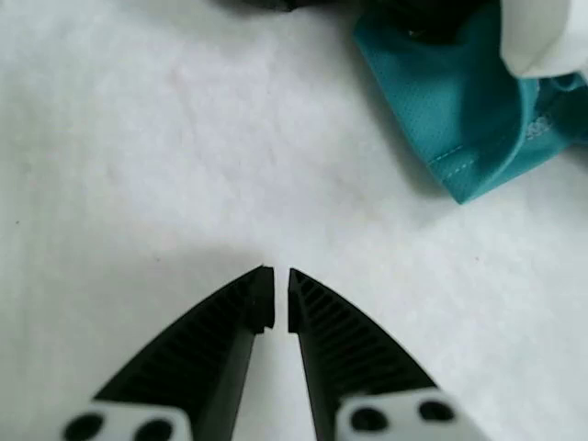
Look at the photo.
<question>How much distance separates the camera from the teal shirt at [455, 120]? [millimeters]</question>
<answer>about 135 mm</answer>
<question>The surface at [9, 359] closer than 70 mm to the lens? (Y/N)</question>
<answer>N</answer>
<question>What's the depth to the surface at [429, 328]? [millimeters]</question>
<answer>about 137 mm</answer>
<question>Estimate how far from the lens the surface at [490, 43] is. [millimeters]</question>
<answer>about 130 mm</answer>
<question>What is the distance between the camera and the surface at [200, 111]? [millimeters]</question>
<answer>about 151 mm</answer>
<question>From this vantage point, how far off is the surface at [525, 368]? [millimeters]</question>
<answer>about 134 mm</answer>
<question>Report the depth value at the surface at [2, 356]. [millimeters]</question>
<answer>about 139 mm</answer>
